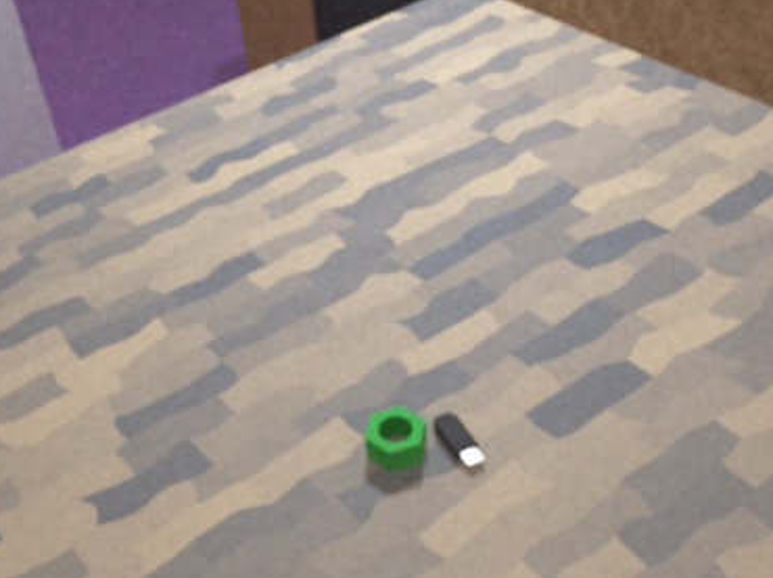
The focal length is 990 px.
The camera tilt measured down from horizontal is 40 degrees.
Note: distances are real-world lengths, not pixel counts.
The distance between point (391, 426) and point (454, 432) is 4.4 centimetres.
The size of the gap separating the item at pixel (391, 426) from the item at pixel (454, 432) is 0.8 centimetres.
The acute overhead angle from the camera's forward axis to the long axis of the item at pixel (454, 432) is 23 degrees.
